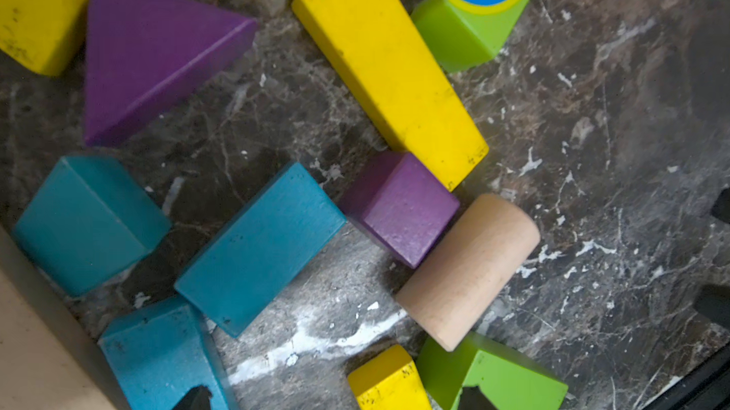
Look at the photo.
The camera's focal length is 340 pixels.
**Suppose a hand presses on the camera-view left side of the plain wooden cylinder seen at column 468, row 268 and shoves it sideways; will the plain wooden cylinder seen at column 468, row 268 go away from the gripper or toward the gripper?**
away from the gripper

**From the camera's viewpoint, would 'go left of the purple block seen at column 396, row 202' be a good hint for finding the lime-green block seen at column 522, row 389?**
no

**Is a left pan the correct fix for the lime-green block seen at column 522, row 389 being off-centre?**
no

